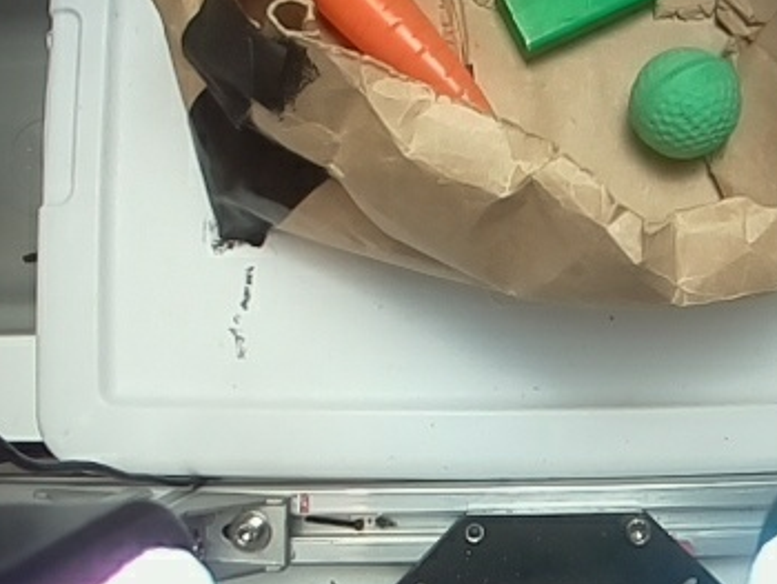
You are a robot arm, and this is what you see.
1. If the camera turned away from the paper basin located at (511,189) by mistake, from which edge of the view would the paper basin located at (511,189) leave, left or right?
Right.
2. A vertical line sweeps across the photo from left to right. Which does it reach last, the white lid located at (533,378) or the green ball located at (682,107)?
The green ball.
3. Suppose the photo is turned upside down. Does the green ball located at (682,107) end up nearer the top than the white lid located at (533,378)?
No.
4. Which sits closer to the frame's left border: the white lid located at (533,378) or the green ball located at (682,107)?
The white lid.
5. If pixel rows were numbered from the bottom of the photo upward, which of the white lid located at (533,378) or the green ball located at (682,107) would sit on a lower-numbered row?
The white lid.
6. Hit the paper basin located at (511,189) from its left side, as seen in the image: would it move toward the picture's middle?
No.
